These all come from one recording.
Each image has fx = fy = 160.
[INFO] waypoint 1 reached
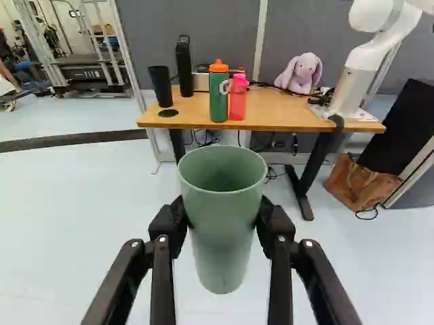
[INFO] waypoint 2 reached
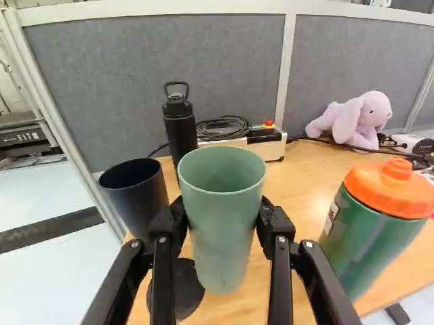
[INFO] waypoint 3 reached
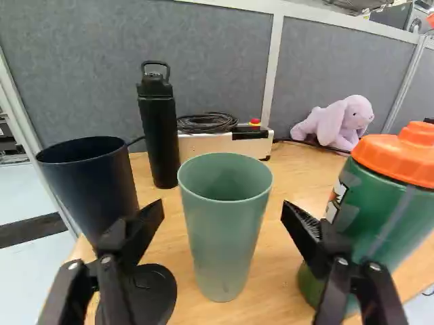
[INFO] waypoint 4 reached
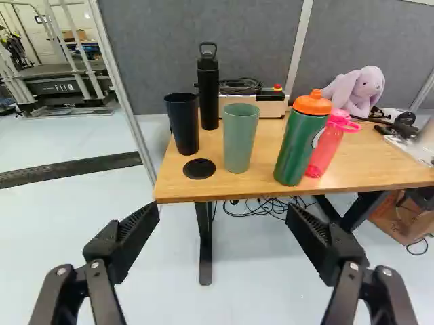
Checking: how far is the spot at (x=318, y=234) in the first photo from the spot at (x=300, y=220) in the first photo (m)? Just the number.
0.125
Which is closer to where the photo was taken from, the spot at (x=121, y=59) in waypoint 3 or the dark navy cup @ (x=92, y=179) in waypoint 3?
dark navy cup @ (x=92, y=179) in waypoint 3
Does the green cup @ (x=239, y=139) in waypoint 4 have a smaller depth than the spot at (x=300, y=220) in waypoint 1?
Yes
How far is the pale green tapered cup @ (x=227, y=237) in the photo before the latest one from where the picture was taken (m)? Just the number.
0.131
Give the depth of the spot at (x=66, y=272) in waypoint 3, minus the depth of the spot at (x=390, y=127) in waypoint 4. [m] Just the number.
-0.541
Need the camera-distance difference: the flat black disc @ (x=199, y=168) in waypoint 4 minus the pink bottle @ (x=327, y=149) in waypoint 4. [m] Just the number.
0.079
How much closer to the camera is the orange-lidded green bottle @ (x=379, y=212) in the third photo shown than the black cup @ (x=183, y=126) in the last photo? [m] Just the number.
0.326
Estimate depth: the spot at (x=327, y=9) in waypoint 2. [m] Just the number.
0.567
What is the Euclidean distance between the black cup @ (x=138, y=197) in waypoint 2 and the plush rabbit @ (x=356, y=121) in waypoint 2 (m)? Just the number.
0.695
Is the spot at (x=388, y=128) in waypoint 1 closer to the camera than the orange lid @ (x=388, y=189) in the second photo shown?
No
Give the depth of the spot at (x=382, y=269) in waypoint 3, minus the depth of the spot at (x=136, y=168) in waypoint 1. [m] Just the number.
-1.438
